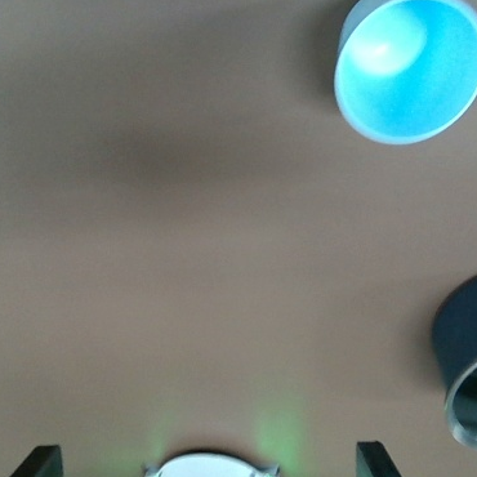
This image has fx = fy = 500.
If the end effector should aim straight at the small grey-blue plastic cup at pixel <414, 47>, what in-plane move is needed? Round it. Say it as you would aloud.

Right by twelve centimetres; up by eighteen centimetres.

